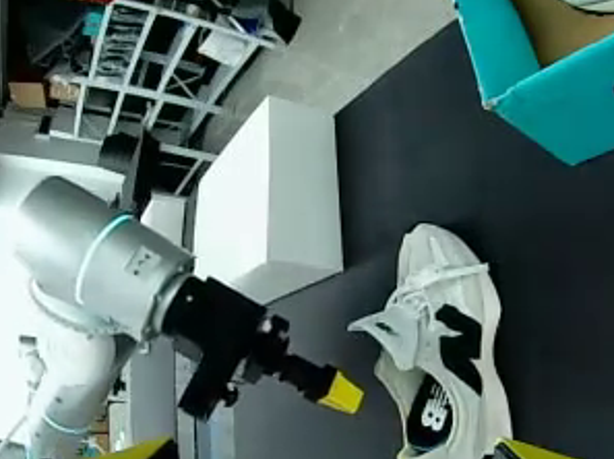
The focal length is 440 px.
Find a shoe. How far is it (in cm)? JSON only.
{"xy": [437, 325], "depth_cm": 42.9}
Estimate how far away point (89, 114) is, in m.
4.084
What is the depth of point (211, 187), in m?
0.895
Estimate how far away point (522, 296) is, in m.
0.436
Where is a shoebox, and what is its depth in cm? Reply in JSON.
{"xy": [588, 83], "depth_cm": 26.2}
